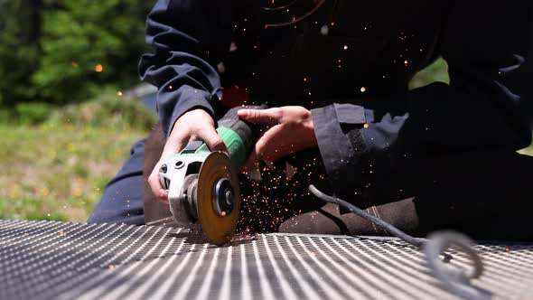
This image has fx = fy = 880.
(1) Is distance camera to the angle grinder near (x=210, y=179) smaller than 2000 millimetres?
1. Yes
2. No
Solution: 1.
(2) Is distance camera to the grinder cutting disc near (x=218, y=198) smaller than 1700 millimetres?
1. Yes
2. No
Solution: 1.
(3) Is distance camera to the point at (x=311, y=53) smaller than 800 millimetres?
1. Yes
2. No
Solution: 2.
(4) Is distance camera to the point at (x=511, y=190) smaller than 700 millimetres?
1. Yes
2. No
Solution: 2.
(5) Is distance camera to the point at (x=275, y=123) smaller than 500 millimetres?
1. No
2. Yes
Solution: 1.
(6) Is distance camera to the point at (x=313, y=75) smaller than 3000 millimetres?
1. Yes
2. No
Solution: 1.
